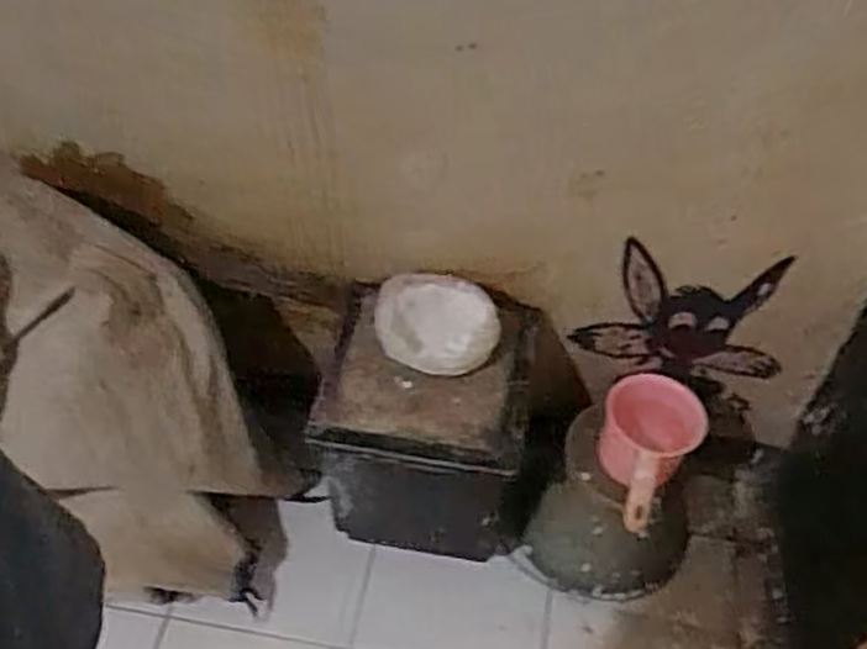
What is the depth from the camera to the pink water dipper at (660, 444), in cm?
130.2
